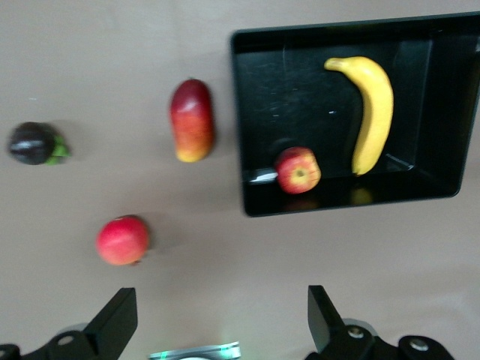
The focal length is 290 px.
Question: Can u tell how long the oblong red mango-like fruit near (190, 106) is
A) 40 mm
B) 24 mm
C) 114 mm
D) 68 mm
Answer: C) 114 mm

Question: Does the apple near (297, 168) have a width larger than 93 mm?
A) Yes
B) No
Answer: B) No

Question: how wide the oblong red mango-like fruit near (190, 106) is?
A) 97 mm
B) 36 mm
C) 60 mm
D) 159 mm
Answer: C) 60 mm

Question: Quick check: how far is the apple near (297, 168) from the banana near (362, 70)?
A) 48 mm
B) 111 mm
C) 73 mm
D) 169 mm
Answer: D) 169 mm

